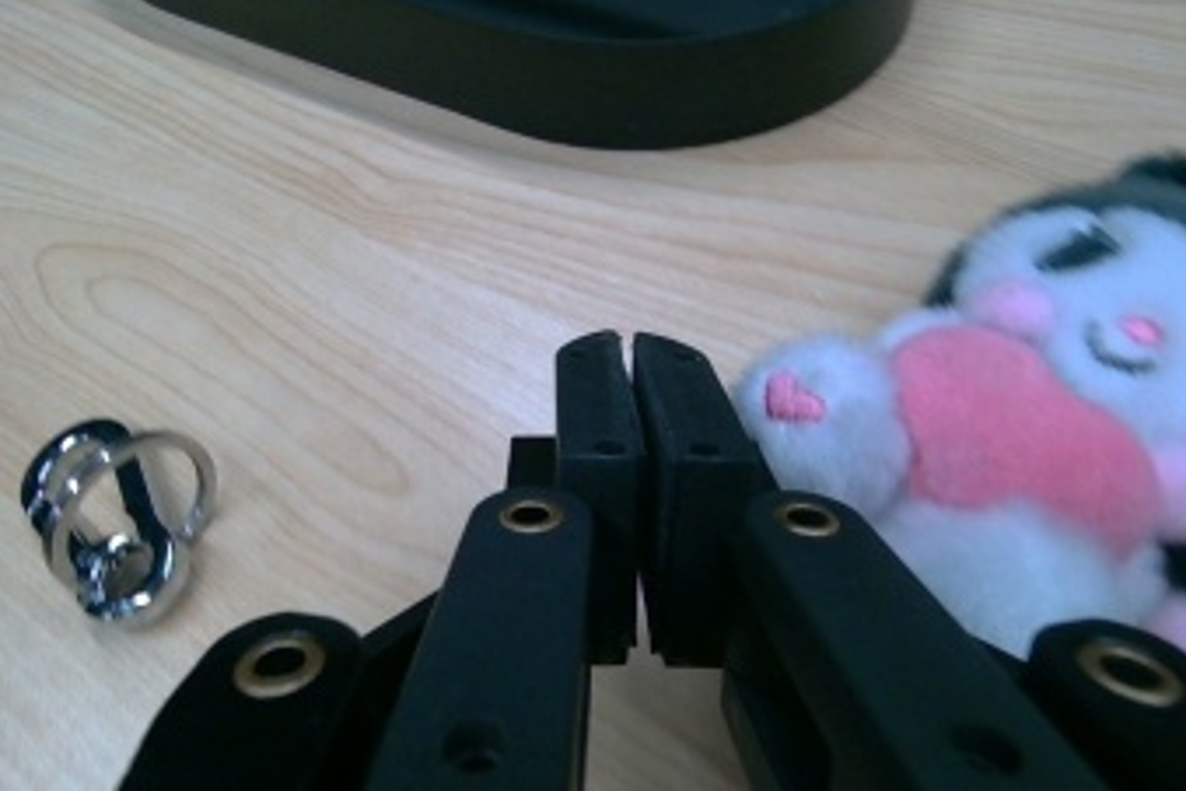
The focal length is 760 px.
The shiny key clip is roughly 3.4 cm across.
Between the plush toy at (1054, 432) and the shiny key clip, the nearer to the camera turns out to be the plush toy.
